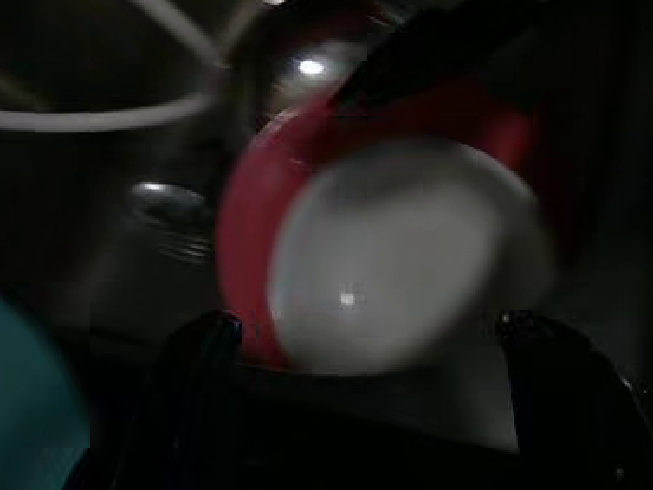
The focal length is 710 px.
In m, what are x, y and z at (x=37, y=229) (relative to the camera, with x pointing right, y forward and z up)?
(-0.185, 0.450, 0.010)

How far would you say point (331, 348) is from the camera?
1.268 feet

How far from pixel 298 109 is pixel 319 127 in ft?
0.061

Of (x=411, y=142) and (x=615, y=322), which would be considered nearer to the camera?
(x=615, y=322)

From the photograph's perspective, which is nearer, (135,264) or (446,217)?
(446,217)

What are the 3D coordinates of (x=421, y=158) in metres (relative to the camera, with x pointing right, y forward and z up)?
(0.054, 0.404, 0.049)

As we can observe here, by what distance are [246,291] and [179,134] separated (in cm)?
15.6

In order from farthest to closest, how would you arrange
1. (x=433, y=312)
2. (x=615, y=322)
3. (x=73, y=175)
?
(x=73, y=175) > (x=433, y=312) > (x=615, y=322)

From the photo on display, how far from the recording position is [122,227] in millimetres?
521

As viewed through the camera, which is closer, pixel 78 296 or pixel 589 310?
pixel 589 310

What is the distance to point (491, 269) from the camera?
1.174 ft

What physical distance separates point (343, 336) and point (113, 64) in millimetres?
266

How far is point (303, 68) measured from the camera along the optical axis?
499 mm

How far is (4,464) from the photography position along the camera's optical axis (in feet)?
0.594

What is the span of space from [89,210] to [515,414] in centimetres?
43.5

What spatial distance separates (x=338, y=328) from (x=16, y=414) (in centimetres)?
21.6

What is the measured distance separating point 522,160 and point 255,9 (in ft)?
1.106

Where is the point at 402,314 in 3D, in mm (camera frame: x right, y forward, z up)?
(39, 368, -36)

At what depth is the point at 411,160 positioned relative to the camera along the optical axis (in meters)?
0.406

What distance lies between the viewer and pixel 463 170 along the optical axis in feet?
1.283

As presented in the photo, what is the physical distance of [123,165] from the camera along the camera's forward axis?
50.3 centimetres

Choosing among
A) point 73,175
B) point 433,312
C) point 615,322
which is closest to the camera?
point 615,322

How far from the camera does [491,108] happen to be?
15.76 inches
